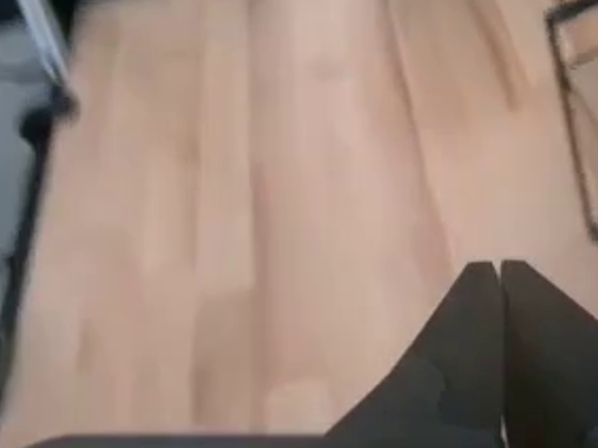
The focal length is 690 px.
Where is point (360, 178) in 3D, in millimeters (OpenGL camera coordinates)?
(48, 35, -520)

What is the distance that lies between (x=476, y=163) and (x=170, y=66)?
339 millimetres

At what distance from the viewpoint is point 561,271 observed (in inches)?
16.45

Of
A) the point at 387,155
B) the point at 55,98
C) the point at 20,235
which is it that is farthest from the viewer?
the point at 55,98

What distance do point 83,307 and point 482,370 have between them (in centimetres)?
53.2

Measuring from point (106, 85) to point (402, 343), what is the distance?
422 mm

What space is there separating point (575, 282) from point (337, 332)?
0.160 m

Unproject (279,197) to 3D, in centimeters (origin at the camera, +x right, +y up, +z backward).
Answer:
(-1.3, 2.1, -54.4)

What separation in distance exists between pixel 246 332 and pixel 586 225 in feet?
0.797

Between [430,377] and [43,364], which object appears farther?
[43,364]

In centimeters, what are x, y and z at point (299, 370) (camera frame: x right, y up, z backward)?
(0.2, -9.5, -46.2)

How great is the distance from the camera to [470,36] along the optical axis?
1.805 ft

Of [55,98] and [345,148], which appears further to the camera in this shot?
[55,98]

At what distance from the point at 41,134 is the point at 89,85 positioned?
0.212 feet

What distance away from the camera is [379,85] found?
0.562m

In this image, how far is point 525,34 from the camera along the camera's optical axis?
20.71 inches

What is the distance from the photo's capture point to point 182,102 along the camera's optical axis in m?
0.648

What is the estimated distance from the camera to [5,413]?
0.545 meters

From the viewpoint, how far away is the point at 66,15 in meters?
0.795

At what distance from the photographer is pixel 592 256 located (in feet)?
1.356

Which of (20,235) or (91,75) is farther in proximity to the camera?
(91,75)

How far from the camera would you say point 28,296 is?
596 millimetres

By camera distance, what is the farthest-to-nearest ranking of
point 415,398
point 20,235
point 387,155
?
point 20,235
point 387,155
point 415,398
